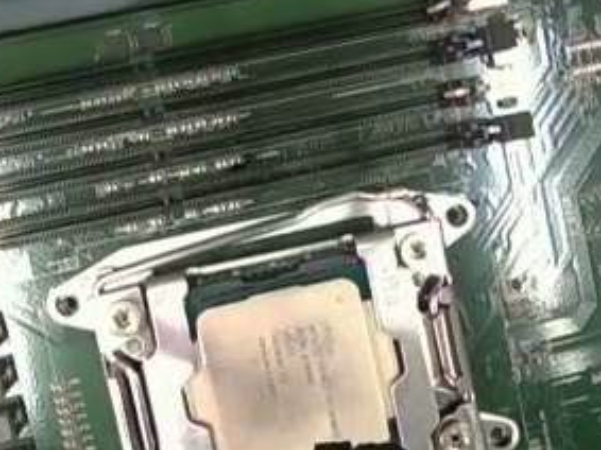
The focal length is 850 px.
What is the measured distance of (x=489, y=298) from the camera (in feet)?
0.685

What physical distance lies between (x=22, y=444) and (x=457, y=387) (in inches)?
4.02

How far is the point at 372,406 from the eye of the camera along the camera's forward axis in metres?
0.200

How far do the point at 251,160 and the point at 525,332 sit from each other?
0.263 ft

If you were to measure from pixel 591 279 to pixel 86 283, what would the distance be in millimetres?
123

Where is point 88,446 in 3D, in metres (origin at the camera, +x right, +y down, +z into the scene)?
(-0.049, 0.051, 0.200)

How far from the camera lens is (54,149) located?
191mm

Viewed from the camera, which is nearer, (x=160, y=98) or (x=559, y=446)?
(x=160, y=98)

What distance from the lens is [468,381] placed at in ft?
0.671

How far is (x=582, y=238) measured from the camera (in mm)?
210

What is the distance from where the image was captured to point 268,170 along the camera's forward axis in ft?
0.648

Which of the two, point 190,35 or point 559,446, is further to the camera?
point 559,446

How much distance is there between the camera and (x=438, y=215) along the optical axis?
20.3 centimetres

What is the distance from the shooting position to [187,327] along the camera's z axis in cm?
19.4

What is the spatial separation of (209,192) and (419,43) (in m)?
0.061

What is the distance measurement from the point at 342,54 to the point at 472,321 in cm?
7.2

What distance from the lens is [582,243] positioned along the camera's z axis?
0.690 feet

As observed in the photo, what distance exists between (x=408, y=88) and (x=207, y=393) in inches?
3.35

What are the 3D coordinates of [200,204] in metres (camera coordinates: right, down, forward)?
(-0.023, -0.005, 0.197)

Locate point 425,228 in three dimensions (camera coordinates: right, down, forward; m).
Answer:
(0.030, 0.001, 0.200)
